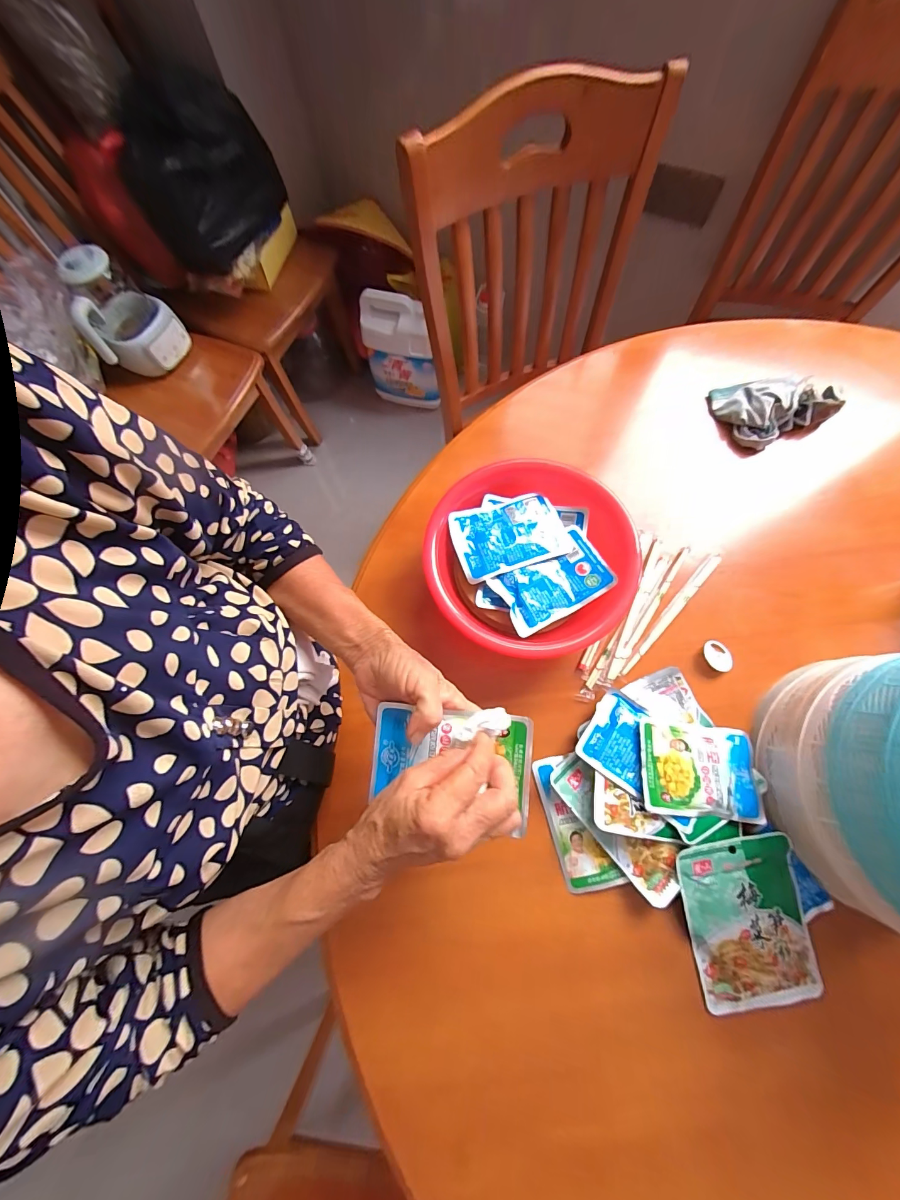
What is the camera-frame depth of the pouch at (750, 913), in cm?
38.0
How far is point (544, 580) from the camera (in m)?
0.442
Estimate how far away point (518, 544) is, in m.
0.456
